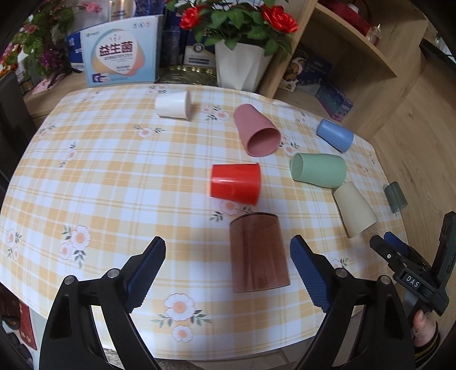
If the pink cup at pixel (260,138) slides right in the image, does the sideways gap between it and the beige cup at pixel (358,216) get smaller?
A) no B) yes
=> B)
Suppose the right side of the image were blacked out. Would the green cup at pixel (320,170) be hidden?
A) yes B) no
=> A)
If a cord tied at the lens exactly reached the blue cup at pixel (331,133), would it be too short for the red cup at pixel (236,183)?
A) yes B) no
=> B)
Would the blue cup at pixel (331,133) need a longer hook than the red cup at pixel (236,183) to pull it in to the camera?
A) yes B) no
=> A)
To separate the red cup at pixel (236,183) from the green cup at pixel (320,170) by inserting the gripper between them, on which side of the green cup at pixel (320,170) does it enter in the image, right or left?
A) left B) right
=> A)
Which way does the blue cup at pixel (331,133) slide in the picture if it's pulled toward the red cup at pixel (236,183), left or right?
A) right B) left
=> B)
